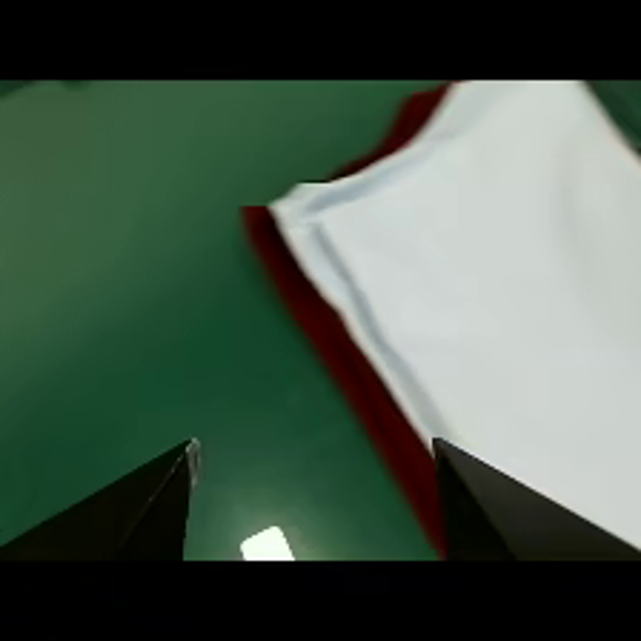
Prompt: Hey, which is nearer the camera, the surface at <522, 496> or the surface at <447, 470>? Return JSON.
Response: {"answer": "surface at <522, 496>"}

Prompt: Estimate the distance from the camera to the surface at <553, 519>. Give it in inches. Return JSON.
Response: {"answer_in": 4.6}

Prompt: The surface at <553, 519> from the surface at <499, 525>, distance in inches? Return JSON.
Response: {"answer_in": 0.4}

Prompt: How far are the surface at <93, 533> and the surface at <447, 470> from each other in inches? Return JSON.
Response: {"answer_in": 3.1}

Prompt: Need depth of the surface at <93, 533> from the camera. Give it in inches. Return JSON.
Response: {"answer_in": 4.5}

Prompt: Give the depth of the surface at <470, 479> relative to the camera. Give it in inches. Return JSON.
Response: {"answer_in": 5.4}

